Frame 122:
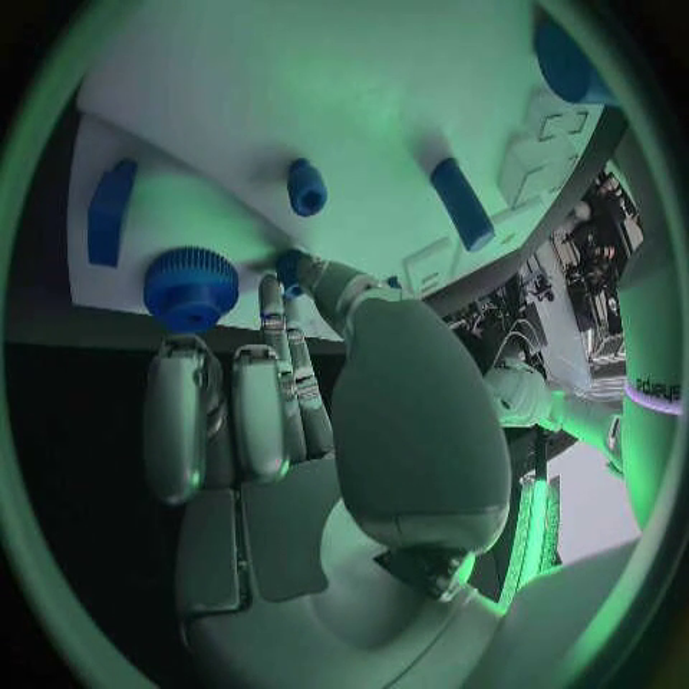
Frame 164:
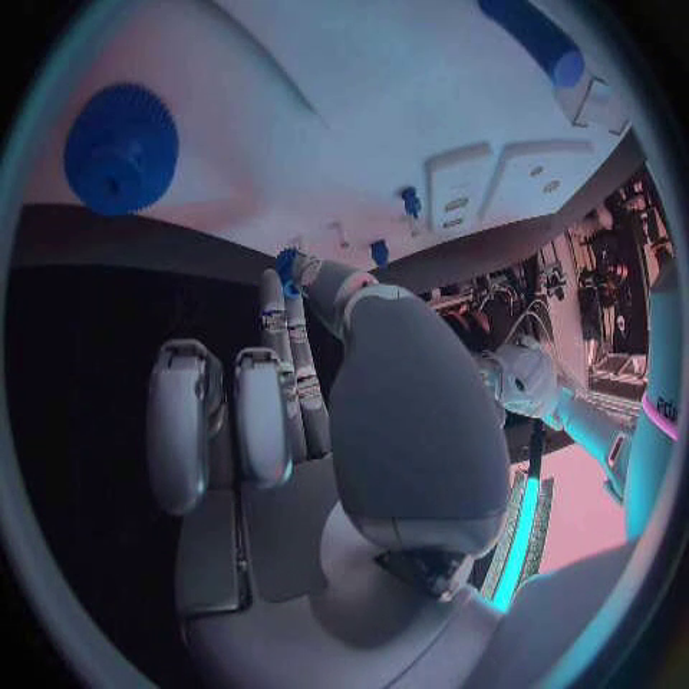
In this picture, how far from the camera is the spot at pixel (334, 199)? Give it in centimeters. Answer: Close to 13.6 cm.
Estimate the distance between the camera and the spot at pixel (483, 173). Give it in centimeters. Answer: It's roughly 10.7 cm from the lens.
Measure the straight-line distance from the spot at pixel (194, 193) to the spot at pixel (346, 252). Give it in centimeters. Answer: Somewhere around 17.4 cm.
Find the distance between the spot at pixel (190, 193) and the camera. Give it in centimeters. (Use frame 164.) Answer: Around 8.4 cm.
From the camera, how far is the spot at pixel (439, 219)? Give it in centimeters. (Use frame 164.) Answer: Depth: 17.2 cm.
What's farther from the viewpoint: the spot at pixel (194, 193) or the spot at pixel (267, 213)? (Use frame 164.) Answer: Probably the spot at pixel (267, 213).
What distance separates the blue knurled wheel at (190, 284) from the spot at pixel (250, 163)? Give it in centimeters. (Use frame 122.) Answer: I'd say 6.2 cm.
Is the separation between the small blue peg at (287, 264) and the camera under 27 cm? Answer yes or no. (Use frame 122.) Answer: Yes.
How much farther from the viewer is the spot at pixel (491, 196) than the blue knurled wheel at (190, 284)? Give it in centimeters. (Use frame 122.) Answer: That's about 2.3 cm.
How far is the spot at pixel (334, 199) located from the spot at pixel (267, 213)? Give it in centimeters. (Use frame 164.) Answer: Somewhere around 5.2 cm.
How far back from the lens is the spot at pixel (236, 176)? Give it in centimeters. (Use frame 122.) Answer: That's 5.5 cm.
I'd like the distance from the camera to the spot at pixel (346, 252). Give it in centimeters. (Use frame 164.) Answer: It's roughly 22.8 cm from the lens.
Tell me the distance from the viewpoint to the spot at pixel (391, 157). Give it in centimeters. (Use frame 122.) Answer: Looks like 6.8 cm.
